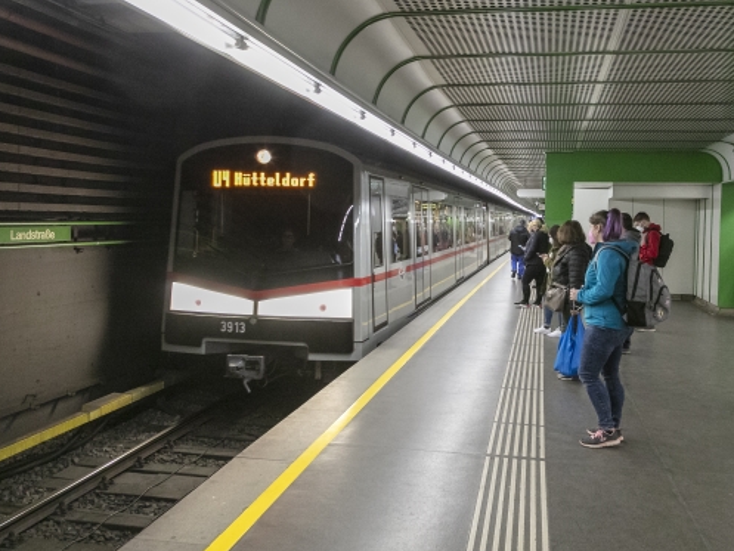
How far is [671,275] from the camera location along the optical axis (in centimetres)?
1182

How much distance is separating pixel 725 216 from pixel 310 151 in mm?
7196

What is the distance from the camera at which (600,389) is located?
4.22 metres

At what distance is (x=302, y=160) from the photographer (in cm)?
645

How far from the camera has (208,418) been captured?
7.11 metres

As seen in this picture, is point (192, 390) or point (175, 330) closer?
point (175, 330)

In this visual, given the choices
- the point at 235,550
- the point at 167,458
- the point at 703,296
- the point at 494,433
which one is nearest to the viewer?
the point at 235,550

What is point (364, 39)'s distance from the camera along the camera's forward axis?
4.85 metres

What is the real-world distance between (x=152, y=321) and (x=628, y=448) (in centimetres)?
604

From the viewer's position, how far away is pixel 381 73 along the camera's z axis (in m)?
5.61

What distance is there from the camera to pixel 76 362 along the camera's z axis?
6.97m

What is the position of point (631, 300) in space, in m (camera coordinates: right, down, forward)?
(1.78, 0.17, 4.16)

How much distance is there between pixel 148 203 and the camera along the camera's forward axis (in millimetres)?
7841

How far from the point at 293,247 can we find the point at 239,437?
6.50ft

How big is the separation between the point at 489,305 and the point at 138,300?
225 inches

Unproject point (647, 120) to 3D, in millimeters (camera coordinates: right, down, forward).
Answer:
(3616, -1997, 7810)

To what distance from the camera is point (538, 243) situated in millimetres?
9840

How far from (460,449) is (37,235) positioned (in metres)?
4.44

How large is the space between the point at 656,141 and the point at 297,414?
737 cm

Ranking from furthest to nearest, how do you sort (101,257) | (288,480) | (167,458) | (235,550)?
(101,257) > (167,458) > (288,480) > (235,550)

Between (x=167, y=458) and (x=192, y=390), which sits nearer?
(x=167, y=458)

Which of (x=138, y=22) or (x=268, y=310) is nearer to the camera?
(x=138, y=22)

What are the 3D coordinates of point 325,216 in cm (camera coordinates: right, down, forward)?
(-41, -61, 647)
